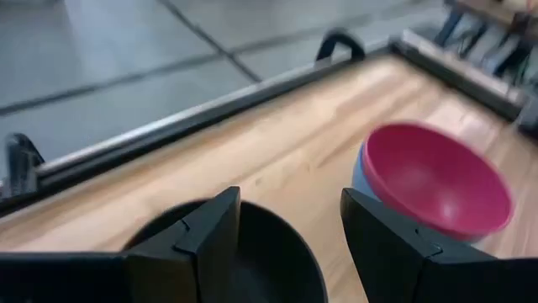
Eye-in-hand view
Prompt: Sweeping your eyes across from the left edge, would the red bowl at 430,178 be seen after or before the midpoint?
Response: After

Prompt: Imagine arms parked at each side of the frame. Which arm, right or left, would need to stretch less to reach the blue bowl at 359,179?
Response: Right

Prompt: If the camera pans steadily, which direction, right or left, makes the blue bowl at 359,179 drop out of view soonest?
Response: Left

